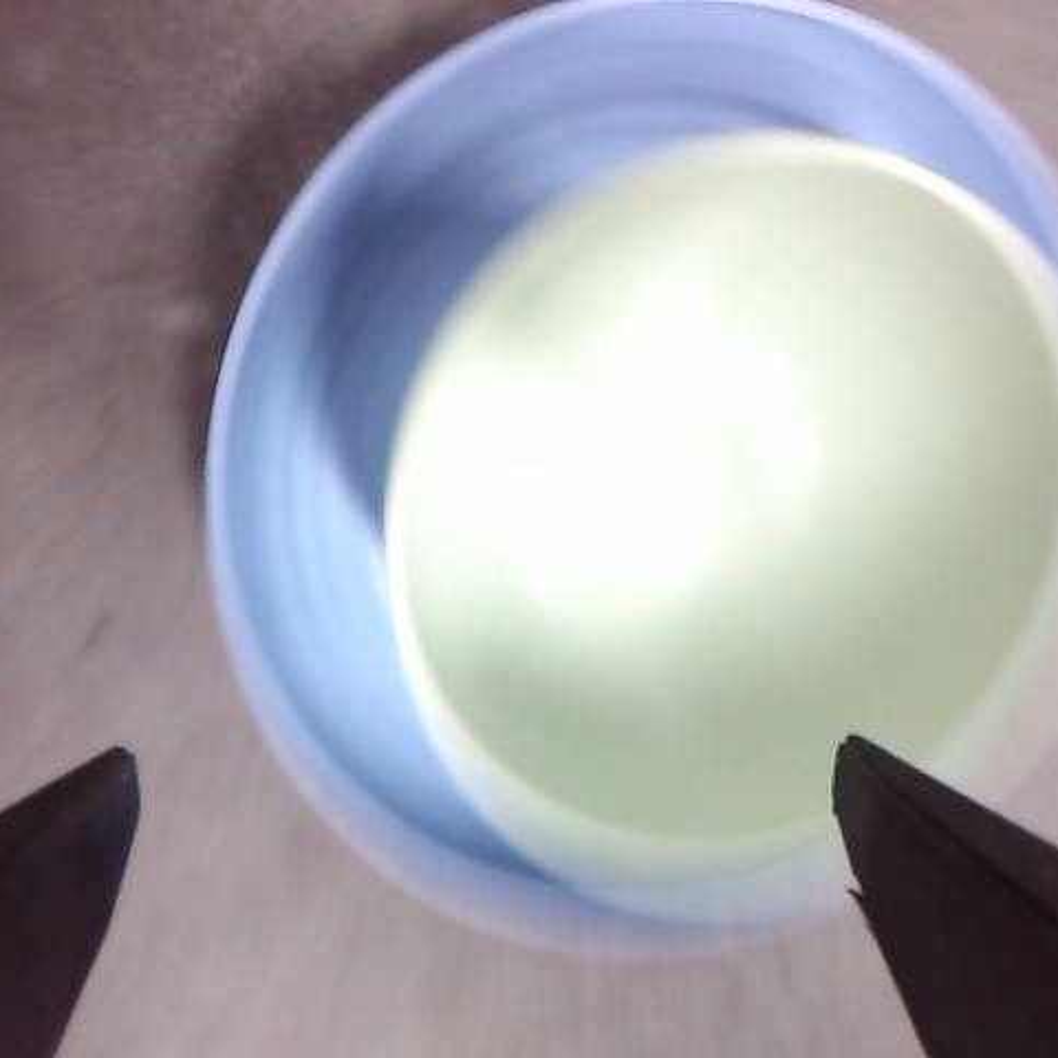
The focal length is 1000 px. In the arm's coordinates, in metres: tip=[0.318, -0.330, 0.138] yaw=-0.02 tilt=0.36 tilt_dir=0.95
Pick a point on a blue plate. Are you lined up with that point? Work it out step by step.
Blue plate: at (569, 89)
Going straight down, the gripper lands at: (430, 678)
Error right in the image ≈ 0.032 m
Error up in the image ≈ 0.113 m
Image right, in the arm's axes = (cos(yaw), sin(yaw)) = (cos(-0.02), sin(-0.02)) = (1.000, -0.020)
Image up, in the arm's axes = (-sin(yaw), cos(yaw)) = (0.020, 1.000)
Move = error right × image right + error up × image up = 0.032 × (1.000, -0.020) + 0.113 × (0.020, 1.000) = (0.034, 0.112) m
Target = tip + move = (0.318, -0.330) + (0.034, 0.112) = (0.352, -0.218) m
Length of the move = √(0.034² + 0.112²) = 0.117 m
Lined up (within 0.02 m)? 0.117 ≥ 0.02, so no
